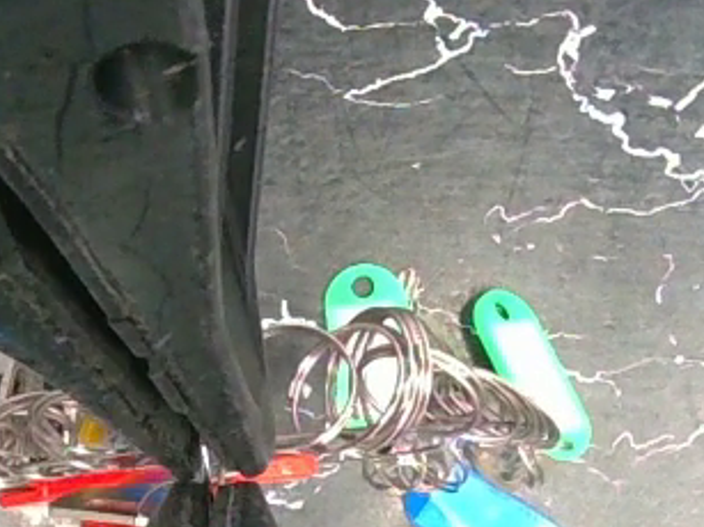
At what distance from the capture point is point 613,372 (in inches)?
10.82

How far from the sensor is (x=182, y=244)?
93mm

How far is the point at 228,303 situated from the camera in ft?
0.38

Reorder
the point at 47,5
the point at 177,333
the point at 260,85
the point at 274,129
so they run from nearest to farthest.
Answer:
the point at 47,5 < the point at 177,333 < the point at 260,85 < the point at 274,129

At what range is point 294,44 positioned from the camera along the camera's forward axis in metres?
0.28

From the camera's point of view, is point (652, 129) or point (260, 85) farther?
point (652, 129)

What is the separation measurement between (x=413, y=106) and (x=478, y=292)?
5.3 centimetres

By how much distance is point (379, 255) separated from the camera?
274 millimetres

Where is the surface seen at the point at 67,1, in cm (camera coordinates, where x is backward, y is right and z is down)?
(-6.3, -1.8, -1.6)

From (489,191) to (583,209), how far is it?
26 millimetres

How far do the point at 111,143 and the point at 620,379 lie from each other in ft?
0.72

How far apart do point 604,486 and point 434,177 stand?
96 millimetres

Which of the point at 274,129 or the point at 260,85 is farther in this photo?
the point at 274,129

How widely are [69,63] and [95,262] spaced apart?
1.07 inches

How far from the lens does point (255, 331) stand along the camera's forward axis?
5.38 inches

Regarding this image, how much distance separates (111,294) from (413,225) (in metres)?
0.18

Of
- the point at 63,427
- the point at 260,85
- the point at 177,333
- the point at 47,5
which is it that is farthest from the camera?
the point at 63,427

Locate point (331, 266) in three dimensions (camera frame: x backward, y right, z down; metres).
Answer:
(-0.273, -0.006, 0.001)

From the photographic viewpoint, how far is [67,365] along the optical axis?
10.7 cm

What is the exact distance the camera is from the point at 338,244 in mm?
274

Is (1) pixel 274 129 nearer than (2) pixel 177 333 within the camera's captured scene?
No

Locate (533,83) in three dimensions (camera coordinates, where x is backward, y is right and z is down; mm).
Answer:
(-281, 48, -48)

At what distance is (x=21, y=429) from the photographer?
0.544 feet
